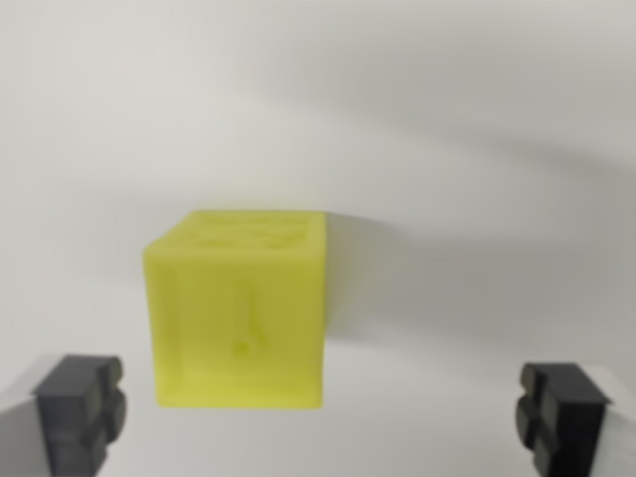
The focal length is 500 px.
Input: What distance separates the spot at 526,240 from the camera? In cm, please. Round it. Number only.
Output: 20
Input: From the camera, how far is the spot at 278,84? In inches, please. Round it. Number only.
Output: 7
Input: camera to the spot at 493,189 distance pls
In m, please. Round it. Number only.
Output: 0.19
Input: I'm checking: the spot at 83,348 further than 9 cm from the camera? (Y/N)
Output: Y
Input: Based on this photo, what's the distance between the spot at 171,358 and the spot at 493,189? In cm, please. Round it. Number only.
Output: 13
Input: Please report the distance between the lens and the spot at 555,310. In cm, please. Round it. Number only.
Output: 20
